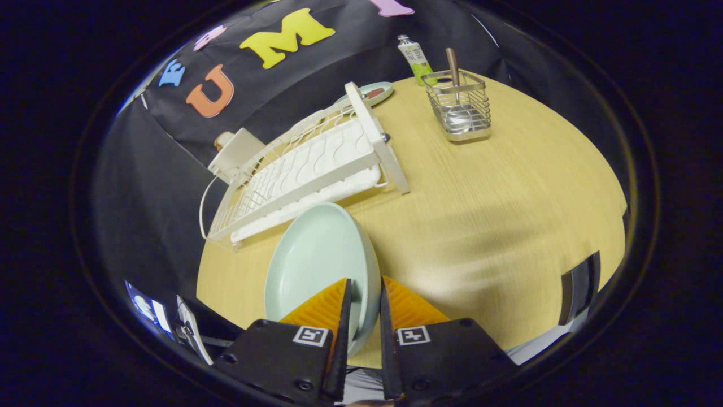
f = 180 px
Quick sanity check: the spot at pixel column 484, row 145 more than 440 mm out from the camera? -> No
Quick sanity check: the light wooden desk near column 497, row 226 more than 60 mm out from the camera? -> Yes
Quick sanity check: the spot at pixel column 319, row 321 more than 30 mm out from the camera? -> Yes
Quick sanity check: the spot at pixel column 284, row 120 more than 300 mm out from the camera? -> Yes
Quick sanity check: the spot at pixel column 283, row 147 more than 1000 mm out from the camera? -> No
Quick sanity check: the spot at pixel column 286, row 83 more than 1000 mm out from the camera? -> No
